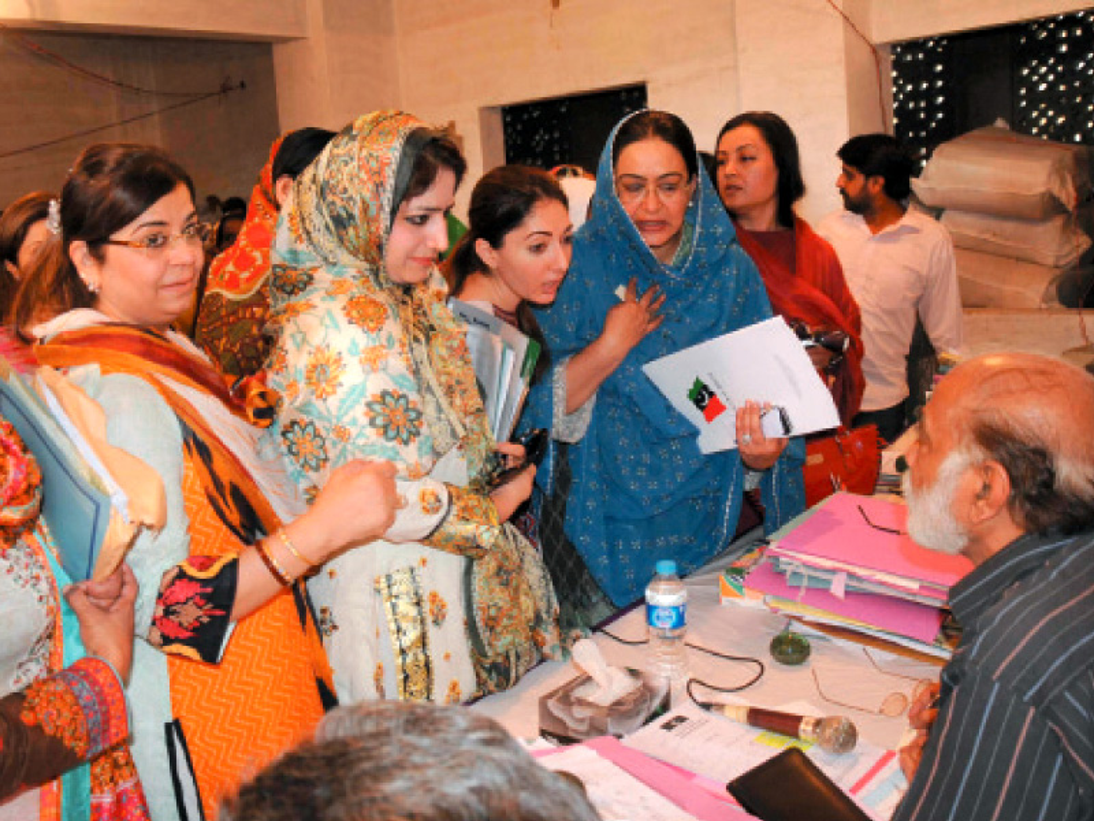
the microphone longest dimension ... 0.23 m
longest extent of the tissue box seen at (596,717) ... 0.19 m
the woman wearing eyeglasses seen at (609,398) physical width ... 0.51 m
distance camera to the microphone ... 2.15 m
